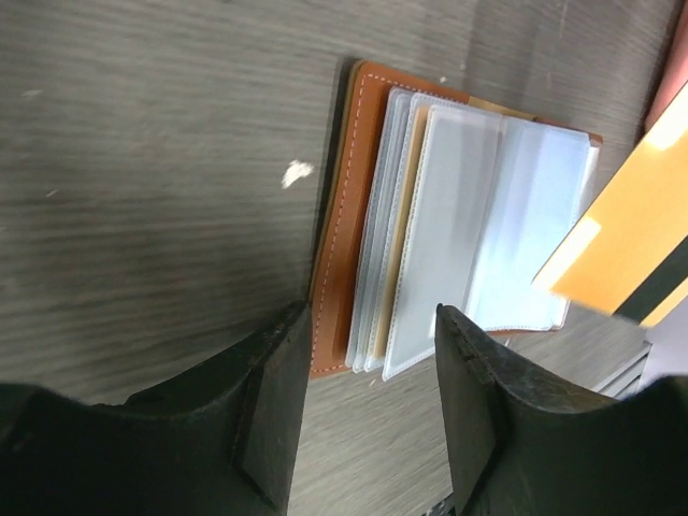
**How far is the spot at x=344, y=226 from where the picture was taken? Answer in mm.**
Roughly 147 mm from the viewpoint.

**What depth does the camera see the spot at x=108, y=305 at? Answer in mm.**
Depth: 112 mm.

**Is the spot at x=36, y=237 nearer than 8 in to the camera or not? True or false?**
true

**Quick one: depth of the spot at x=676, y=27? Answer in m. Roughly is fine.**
About 0.29 m from the camera.

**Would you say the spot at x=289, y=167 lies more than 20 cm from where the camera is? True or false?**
false

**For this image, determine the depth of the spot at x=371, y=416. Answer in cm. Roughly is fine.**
I'd estimate 20 cm.

